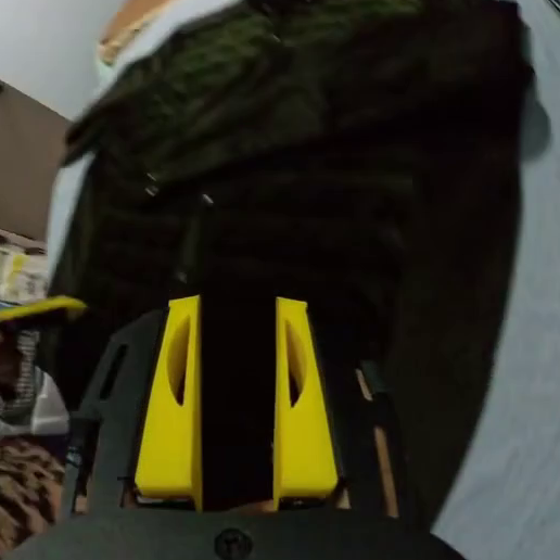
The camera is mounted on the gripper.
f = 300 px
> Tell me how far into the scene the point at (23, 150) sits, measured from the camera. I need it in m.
1.311 m
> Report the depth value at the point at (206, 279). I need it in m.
0.322 m
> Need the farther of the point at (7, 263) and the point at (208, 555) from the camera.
the point at (7, 263)
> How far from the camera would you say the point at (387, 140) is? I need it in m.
0.275 m
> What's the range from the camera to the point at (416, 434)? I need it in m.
0.205 m
